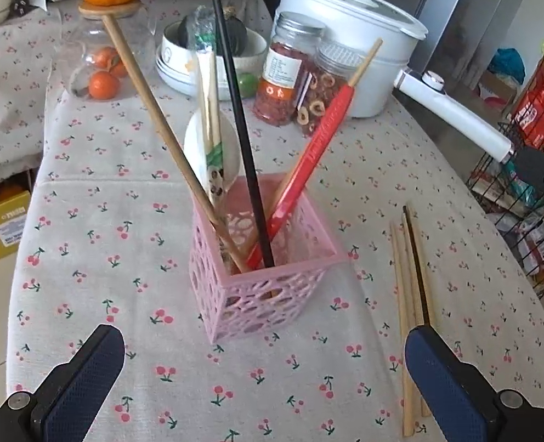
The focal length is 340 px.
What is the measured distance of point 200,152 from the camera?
0.186 metres

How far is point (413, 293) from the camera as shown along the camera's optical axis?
31.0cm

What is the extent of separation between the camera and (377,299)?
11.78 inches

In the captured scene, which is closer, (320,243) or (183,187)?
(320,243)

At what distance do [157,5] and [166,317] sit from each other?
548mm

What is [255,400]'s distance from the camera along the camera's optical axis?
215 millimetres

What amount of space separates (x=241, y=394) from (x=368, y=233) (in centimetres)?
21.7

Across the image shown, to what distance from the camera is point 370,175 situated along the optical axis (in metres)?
0.425

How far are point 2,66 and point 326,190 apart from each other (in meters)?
0.531

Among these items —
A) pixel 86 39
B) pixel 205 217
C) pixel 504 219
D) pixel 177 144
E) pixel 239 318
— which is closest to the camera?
pixel 177 144

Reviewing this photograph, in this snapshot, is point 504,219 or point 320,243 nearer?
point 320,243

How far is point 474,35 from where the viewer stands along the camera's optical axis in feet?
2.383

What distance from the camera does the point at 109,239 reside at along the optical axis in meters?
0.267

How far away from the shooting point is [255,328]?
9.43 inches

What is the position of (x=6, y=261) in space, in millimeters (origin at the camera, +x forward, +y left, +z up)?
(504, 519, -74)

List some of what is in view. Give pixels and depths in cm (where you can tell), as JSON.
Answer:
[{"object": "cherry-print tablecloth", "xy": [222, 437], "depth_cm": 19.1}, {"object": "pink perforated basket", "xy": [267, 278], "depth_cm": 17.2}, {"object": "black chopstick", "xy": [238, 119]}]

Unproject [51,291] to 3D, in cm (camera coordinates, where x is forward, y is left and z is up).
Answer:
(22.2, 17.5, -5.5)

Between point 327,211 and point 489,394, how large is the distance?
0.980 ft
